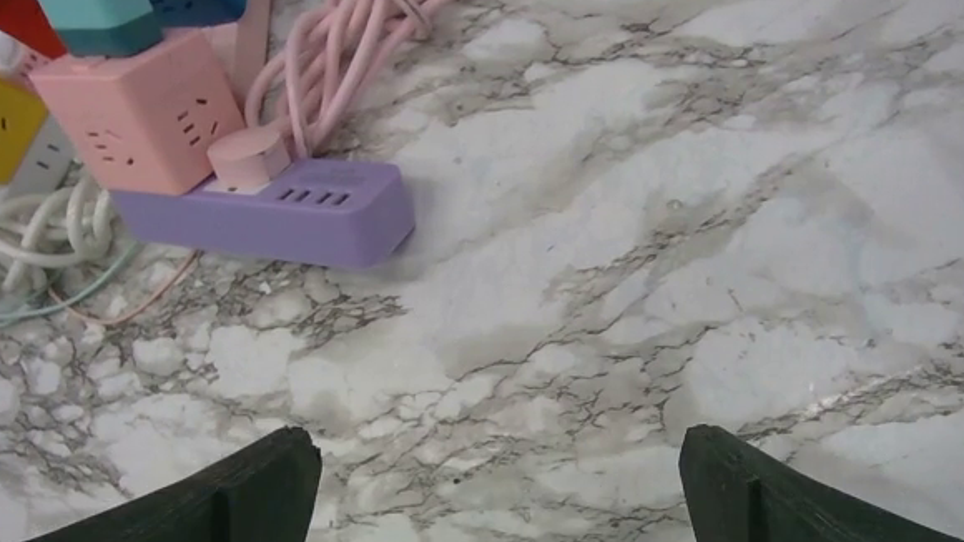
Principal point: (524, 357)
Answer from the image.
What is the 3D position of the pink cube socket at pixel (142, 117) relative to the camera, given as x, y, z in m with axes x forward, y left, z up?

[0.291, 0.172, 0.108]

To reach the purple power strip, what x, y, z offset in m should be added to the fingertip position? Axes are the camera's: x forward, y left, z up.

[0.143, 0.077, 0.084]

